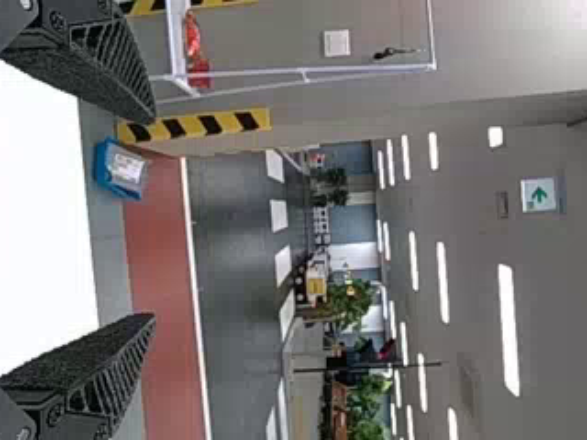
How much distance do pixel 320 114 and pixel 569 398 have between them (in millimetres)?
2793

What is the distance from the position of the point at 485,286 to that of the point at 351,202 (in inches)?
326.67

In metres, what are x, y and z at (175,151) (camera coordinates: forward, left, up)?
(2.570, 0.755, 0.441)

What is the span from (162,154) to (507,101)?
6.855ft

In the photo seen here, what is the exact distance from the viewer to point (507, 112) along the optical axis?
2125mm

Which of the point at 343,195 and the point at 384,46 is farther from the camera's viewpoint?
the point at 343,195

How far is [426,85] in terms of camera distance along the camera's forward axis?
6.141ft

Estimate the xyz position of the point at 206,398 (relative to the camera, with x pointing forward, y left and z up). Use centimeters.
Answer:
(309.2, 67.2, -138.3)

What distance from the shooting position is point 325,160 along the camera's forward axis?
1273.0cm

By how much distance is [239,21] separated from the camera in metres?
1.980

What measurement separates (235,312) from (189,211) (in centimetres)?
144.1

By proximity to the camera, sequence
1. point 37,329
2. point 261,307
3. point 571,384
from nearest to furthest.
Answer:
1. point 37,329
2. point 571,384
3. point 261,307

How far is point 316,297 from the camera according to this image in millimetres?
8979

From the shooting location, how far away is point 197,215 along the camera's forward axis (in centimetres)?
324.5

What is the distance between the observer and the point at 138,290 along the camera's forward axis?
7.285ft

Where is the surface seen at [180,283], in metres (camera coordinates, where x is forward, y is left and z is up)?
(2.805, 0.785, -0.442)

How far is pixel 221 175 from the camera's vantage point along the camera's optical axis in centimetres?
398.9

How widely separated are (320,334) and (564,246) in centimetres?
768.6

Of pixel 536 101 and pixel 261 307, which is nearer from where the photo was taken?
pixel 536 101

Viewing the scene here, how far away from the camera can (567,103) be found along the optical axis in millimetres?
2009

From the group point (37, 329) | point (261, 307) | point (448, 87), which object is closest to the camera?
point (37, 329)

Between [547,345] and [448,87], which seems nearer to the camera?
[448,87]

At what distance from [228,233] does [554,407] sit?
3222 mm
